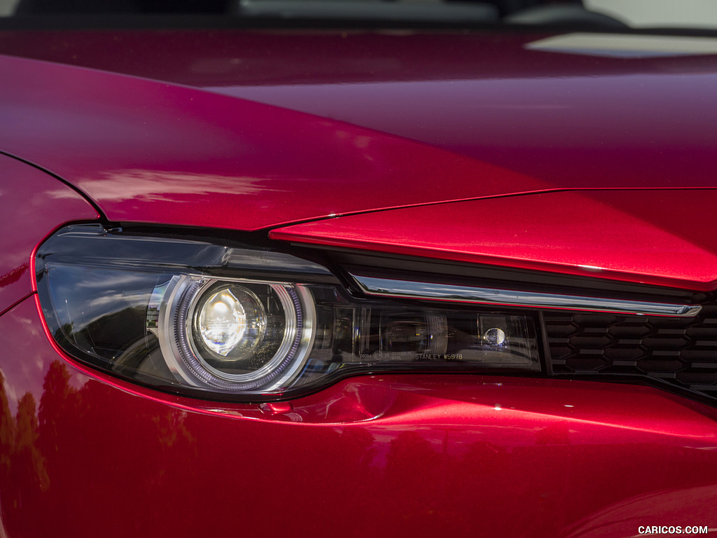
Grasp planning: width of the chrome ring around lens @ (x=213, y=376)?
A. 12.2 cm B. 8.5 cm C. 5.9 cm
A
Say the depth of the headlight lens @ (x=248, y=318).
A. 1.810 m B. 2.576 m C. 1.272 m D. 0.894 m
D
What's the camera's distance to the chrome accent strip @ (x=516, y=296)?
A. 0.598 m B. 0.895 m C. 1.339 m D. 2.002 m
B
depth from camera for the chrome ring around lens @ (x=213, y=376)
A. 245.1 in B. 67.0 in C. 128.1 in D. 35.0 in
D
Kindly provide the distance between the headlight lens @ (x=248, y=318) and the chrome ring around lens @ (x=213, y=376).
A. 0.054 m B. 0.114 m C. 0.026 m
A
